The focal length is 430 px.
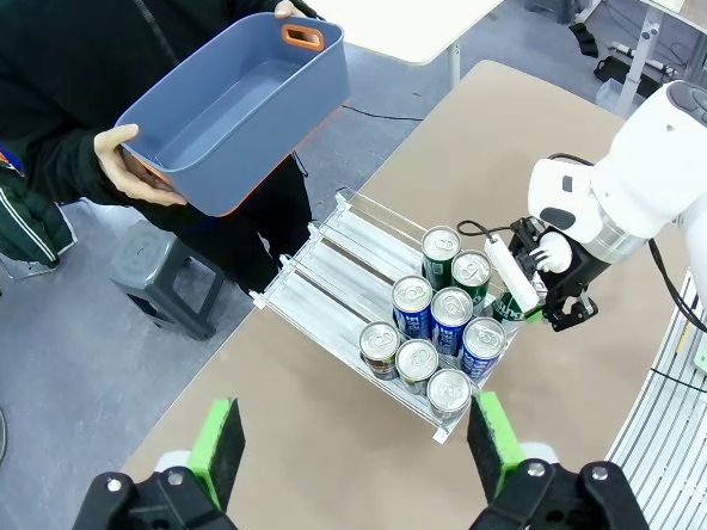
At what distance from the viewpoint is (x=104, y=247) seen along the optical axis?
2022 millimetres

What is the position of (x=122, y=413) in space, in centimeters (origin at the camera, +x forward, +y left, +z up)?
(158.3, 99.3, -63.5)

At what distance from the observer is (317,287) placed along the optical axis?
0.70 meters

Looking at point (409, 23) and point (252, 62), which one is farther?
point (409, 23)

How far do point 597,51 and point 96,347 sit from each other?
320.8cm

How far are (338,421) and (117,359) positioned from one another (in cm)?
153.0

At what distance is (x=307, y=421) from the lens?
2.002 ft

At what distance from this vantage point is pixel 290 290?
0.71 metres

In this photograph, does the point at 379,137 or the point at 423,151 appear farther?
the point at 379,137

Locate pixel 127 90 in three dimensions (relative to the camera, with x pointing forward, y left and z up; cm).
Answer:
(55.1, 34.3, 26.6)

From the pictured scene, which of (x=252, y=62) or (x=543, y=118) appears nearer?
(x=252, y=62)

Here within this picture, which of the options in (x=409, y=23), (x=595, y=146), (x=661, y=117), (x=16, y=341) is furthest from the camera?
(x=16, y=341)

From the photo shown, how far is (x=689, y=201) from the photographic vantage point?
0.27 metres

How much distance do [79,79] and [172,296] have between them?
106.7cm

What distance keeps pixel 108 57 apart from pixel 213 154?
0.974 ft

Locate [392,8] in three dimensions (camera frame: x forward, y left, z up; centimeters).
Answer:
(107.5, -11.0, 73.3)

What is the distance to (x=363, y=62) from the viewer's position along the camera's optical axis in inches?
93.74

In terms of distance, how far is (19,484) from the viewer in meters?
1.45

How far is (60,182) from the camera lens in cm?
53.8

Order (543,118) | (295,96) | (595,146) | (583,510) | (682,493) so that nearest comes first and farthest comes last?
(583,510), (295,96), (682,493), (595,146), (543,118)

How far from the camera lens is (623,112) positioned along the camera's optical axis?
152.9 centimetres

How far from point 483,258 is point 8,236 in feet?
6.94

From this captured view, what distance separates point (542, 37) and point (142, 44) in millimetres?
2571
